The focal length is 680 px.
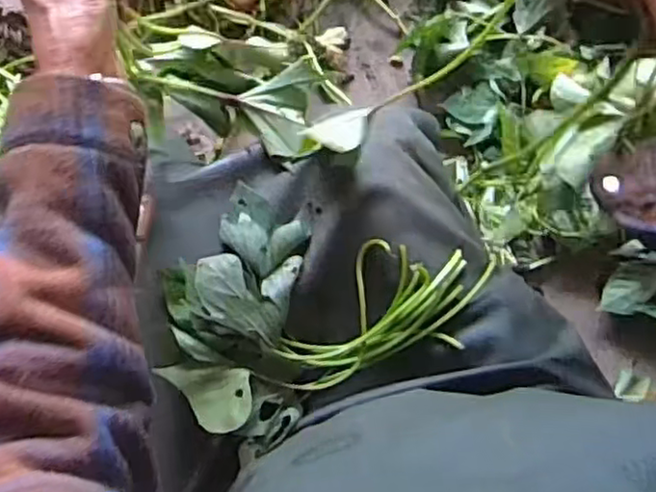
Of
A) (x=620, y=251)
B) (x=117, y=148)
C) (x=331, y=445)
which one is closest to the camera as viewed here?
(x=331, y=445)

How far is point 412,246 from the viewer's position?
539 millimetres

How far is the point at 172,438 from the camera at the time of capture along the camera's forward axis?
1.735ft

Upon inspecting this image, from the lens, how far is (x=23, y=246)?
0.37 metres

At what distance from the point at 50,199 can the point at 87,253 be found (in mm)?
34

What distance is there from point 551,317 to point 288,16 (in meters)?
0.65

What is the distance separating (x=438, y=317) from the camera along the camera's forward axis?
53.0 centimetres

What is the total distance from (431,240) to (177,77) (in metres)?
0.24

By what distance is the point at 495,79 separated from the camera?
0.98 meters

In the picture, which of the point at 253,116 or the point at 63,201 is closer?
the point at 63,201

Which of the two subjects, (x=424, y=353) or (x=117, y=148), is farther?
(x=424, y=353)

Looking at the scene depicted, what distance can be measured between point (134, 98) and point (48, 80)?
1.89 inches

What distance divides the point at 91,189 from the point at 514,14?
0.75 m

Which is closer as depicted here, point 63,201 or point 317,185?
point 63,201

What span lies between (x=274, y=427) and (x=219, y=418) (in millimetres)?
43

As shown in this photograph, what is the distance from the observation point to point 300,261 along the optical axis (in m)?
0.53

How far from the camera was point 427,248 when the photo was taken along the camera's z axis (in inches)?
21.21

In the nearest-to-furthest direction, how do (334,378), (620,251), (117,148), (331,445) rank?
1. (331,445)
2. (117,148)
3. (334,378)
4. (620,251)

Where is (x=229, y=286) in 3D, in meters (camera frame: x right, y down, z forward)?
(-0.071, 0.030, 0.502)

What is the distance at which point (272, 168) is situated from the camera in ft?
1.82

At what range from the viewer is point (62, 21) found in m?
0.39

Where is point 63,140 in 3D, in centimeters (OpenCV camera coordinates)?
(-14.3, -5.7, 37.9)

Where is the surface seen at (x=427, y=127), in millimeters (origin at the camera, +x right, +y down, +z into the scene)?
(131, -155, 898)
